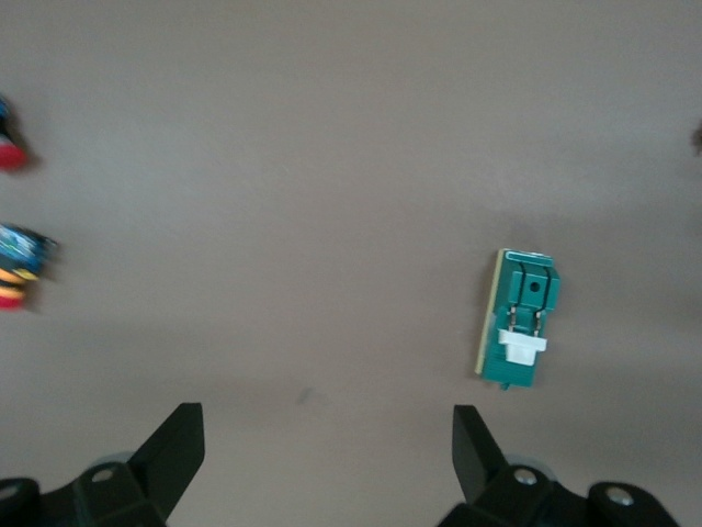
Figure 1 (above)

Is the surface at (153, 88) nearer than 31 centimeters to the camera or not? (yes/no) no
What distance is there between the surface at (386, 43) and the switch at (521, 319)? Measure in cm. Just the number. 28.6
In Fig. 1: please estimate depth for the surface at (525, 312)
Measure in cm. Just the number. 36.8
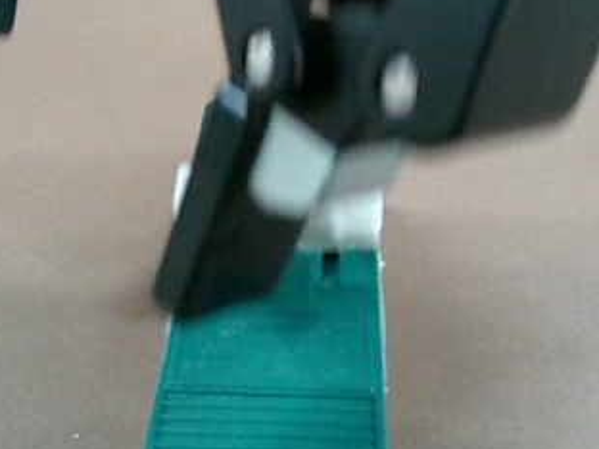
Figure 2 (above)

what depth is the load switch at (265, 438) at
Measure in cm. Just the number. 13.0
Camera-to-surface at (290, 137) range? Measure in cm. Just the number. 11.6
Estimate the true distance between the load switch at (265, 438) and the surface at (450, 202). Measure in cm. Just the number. 11.9
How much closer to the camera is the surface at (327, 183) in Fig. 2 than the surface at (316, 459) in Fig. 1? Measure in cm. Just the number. 29.4
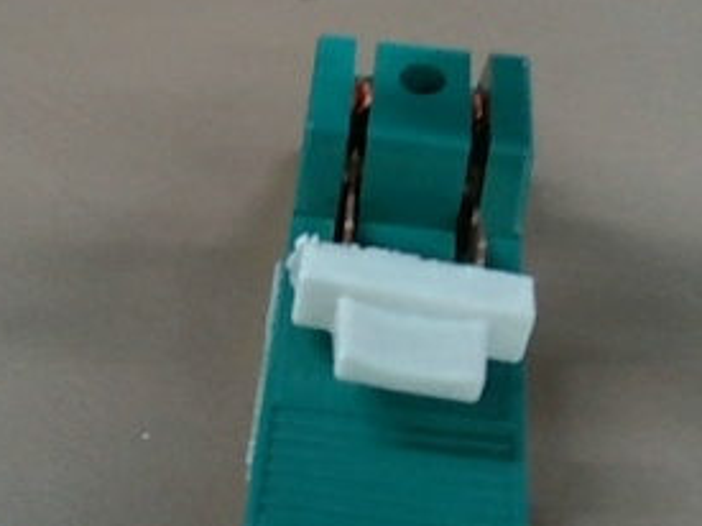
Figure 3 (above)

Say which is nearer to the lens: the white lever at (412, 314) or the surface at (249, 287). white lever at (412, 314)
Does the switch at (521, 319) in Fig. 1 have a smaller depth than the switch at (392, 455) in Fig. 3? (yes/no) no
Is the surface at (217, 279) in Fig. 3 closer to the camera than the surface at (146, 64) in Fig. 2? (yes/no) yes
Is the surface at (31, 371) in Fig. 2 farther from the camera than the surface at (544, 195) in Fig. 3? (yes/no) no
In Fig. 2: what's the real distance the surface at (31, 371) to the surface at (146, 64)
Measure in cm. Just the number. 15.0
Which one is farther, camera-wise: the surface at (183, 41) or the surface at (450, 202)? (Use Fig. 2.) surface at (183, 41)
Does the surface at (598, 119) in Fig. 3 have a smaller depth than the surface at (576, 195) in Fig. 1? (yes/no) yes
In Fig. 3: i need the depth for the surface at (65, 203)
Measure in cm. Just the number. 22.3
